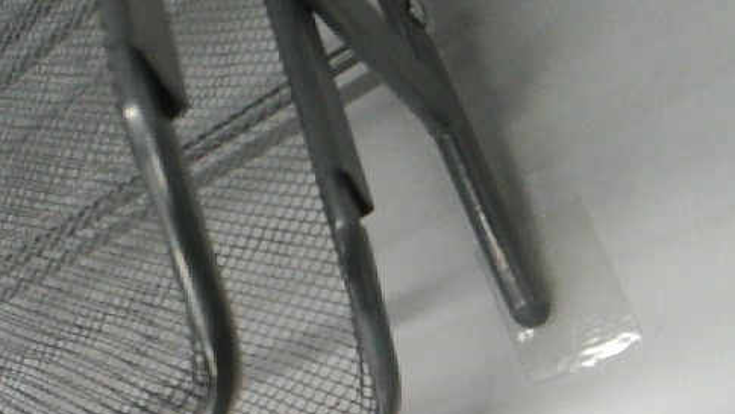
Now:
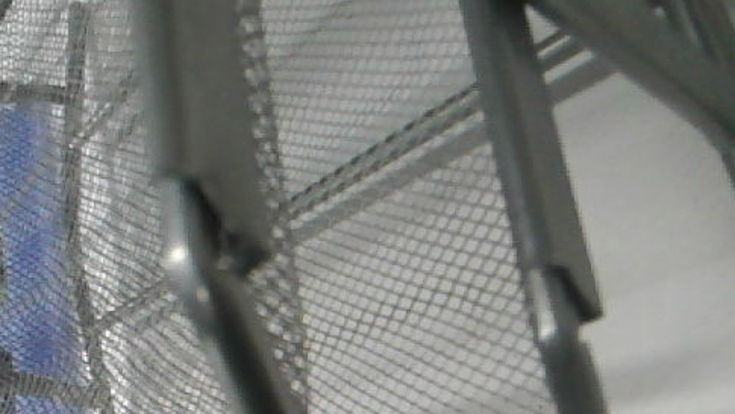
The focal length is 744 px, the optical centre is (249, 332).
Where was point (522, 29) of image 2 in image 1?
[314, 31]
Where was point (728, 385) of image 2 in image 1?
[450, 304]
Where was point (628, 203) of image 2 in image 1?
[379, 184]
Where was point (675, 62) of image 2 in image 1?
[406, 68]
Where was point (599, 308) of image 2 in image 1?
[371, 204]
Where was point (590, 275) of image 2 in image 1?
[365, 182]
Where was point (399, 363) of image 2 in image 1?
hidden
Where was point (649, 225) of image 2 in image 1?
[394, 198]
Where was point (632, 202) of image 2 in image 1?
[382, 183]
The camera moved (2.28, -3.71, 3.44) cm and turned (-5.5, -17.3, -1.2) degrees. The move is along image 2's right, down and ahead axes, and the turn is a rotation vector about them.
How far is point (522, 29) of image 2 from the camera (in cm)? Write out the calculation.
Match in image 1: (314, 31)
Lens distortion: small
With the camera's turn undone = (314, 31) rotated by (5.5, 17.3, 1.2) degrees = (572, -81)
Shift in y = -81 − 29 = -110 px
Pixels from centre = -81 − 332 = -413 px
Depth = (focal length × move down − pixels from centre × move ahead) / shift = (744 × (-3.71) − (-413) × 3.44) / (-110) = (-2760.24 − (-1420.72)) / (-110) = -1339.52 / (-110) = 12.2 cm
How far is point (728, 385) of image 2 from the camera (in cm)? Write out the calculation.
Match in image 1: (450, 304)
Lens distortion: small
With the camera's turn undone = (450, 304) rotated by (5.5, 17.3, 1.2) degrees = (726, 230)
Shift in y = 230 − 385 = -155 px
Pixels from centre = 230 − 332 = -102 px
Depth = (focal length × move down − pixels from centre × move ahead) / shift = (744 × (-3.71) − (-102) × 3.44) / (-155) = (-2760.24 − (-350.88)) / (-155) = -2409.36 / (-155) = 15.5 cm
